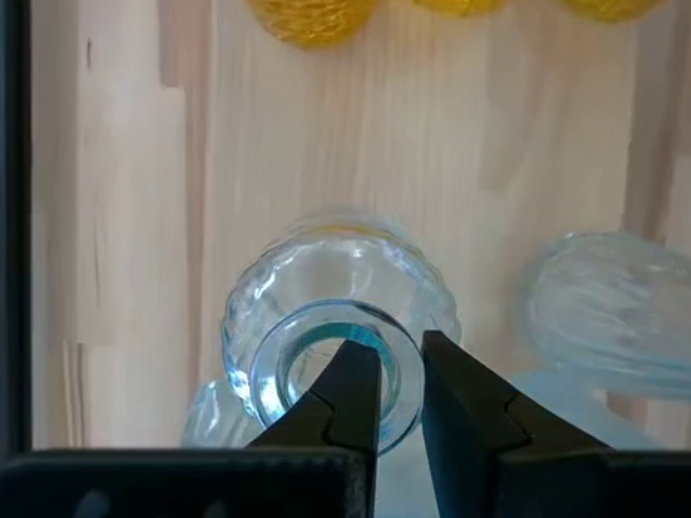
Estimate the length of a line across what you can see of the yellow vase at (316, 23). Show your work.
Real span ≈ 4.6 cm
Edge pixels: (262, 23), (364, 23)
Apparent span = 364 - 262 = 102 px
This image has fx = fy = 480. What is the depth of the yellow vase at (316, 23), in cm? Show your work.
Distance = focal length * real span / apparent span = 480 * 4.6 / 102 = 21.6 cm
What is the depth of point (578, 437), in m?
0.062
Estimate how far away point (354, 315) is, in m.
0.110
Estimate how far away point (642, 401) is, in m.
0.286
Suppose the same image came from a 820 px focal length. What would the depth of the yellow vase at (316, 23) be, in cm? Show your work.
Distance = focal length * real span / apparent span = 820 * 4.6 / 102 = 37.0 cm
